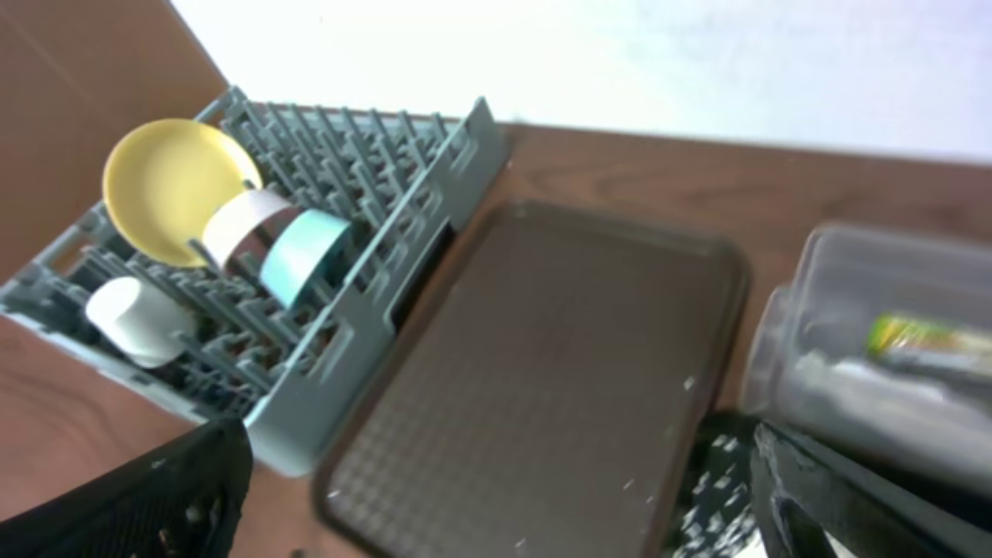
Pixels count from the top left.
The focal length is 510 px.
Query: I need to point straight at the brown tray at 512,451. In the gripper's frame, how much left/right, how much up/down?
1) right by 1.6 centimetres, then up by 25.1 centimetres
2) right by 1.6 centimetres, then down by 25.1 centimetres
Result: 2
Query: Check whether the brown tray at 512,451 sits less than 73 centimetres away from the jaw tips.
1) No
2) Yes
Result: 2
